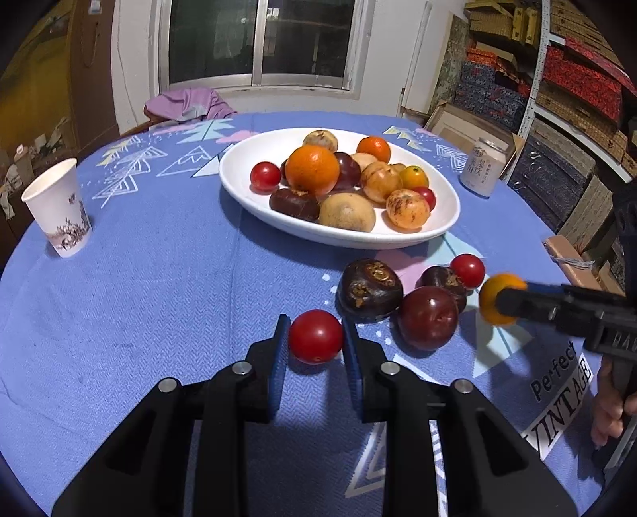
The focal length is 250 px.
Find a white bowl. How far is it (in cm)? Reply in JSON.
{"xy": [273, 146], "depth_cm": 29.2}
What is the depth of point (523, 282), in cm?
12.9
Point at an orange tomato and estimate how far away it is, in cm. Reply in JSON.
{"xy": [374, 146], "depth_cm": 26.8}
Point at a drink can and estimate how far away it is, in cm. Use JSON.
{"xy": [483, 169], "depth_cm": 29.9}
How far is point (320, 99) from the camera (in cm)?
115.1
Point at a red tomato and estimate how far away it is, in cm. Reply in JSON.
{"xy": [315, 340], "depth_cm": 10.7}
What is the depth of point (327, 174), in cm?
19.7
